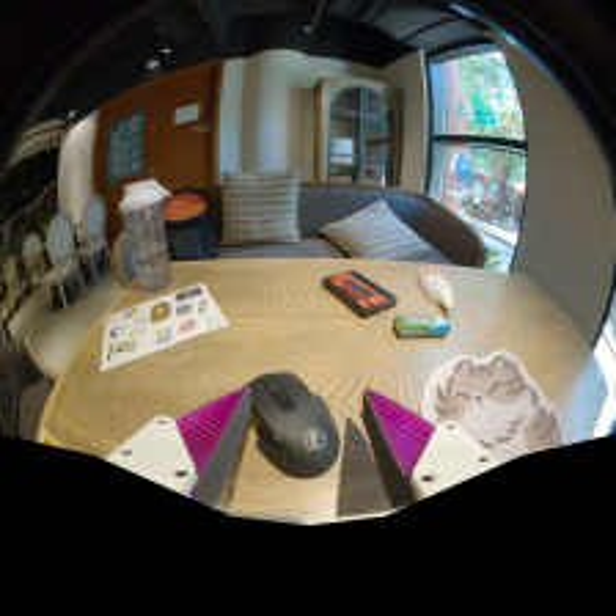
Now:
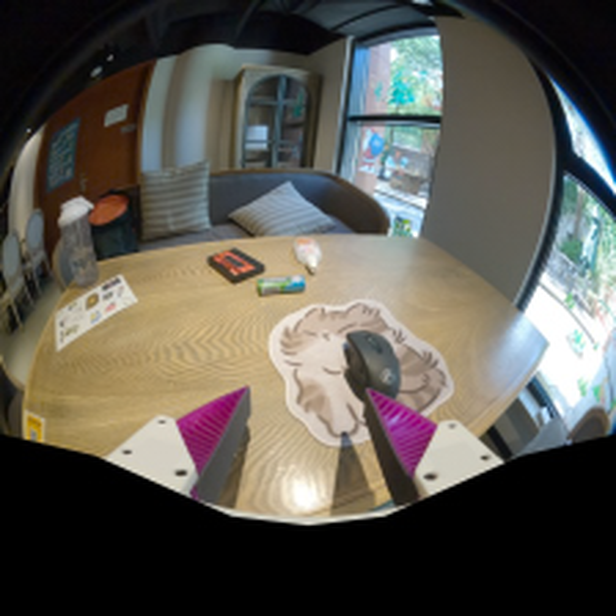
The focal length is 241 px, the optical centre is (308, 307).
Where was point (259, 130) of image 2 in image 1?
[345, 143]
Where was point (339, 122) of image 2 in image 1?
[425, 141]
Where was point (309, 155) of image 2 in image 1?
[395, 173]
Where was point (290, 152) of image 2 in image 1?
[374, 169]
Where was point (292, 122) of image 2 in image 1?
[375, 137]
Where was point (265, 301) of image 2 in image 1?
[405, 346]
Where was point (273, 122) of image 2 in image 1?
[358, 136]
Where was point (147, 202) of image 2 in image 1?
[229, 204]
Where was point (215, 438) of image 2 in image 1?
on the gripper
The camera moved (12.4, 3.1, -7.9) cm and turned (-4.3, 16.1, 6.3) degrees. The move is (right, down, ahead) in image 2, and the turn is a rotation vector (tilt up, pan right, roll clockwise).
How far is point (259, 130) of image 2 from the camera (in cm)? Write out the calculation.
In image 1: (345, 143)
Lens distortion: too large to triangulate
Depth by eye ≈ 180.7 cm
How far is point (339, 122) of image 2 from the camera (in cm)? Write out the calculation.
In image 1: (425, 141)
Lens distortion: too large to triangulate
Depth by eye ≈ 167.3 cm
